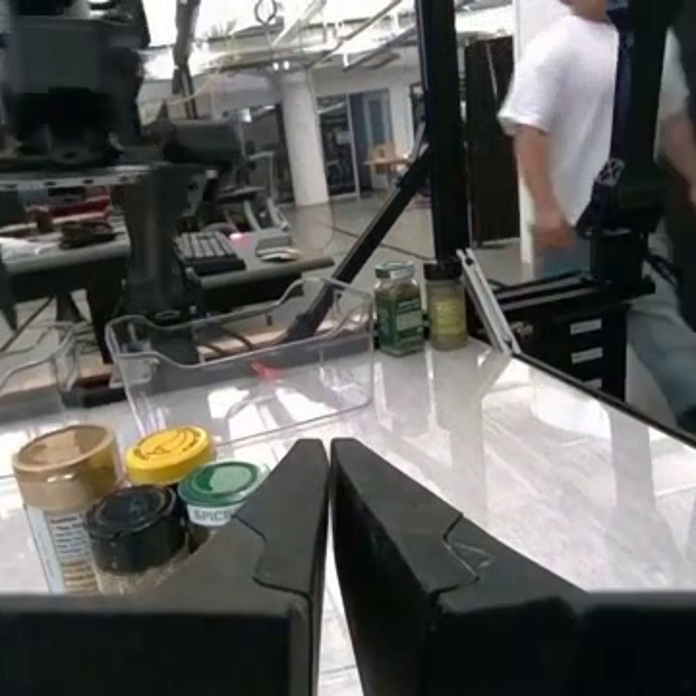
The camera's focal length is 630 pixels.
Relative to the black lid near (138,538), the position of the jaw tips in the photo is higher.
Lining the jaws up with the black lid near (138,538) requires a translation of 0.069 metres left and 0.114 metres down.
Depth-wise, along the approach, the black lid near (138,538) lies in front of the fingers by 0.134 metres.
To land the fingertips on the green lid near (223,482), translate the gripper 0.033 metres left, 0.104 metres down and 0.165 metres forward.
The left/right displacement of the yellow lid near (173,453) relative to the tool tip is 0.063 metres left.
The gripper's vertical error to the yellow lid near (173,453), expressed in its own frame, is 0.110 metres down.
